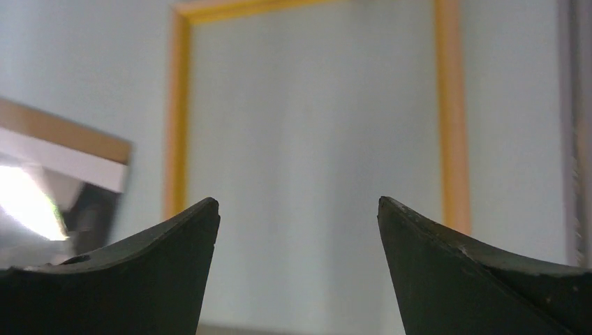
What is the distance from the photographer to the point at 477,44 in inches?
11.85

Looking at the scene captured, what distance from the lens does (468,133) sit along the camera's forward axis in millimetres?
298

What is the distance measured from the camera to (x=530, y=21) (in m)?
0.290

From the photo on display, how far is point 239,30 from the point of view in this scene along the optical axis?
37.7 centimetres

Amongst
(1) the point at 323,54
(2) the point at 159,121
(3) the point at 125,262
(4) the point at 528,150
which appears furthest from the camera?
(2) the point at 159,121

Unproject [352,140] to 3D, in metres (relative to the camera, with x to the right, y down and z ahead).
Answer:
(0.059, -0.031, 0.328)

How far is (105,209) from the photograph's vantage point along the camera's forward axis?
16.10 inches

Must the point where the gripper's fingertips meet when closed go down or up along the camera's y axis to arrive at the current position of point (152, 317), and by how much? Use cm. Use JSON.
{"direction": "down", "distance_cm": 2.4}

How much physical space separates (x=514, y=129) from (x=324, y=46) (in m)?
0.214

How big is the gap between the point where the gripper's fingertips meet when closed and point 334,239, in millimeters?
189

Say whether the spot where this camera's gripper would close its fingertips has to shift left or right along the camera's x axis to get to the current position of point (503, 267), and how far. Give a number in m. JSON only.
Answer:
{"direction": "right", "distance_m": 0.045}

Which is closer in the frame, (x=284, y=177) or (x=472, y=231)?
(x=472, y=231)

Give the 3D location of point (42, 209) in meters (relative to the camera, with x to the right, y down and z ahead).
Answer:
(-0.380, 0.060, 0.440)

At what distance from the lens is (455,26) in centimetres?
29.9

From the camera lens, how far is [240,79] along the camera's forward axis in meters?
0.371

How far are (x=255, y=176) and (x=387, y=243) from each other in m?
0.241

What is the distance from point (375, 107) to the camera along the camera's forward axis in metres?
0.324

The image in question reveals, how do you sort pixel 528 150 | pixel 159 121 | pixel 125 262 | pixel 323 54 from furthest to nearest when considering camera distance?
pixel 159 121 > pixel 323 54 > pixel 528 150 > pixel 125 262

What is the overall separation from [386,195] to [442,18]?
0.190 m

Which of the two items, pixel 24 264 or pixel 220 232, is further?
pixel 24 264

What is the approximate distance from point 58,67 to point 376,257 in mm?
538

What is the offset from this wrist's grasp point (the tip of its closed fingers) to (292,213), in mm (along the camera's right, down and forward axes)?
(-6, 33, 189)

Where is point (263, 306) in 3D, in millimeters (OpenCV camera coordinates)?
(-40, 156, 339)

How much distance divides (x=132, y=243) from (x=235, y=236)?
275mm

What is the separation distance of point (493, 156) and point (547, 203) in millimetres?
61

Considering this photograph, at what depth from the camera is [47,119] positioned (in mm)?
454

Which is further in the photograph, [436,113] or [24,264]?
[24,264]
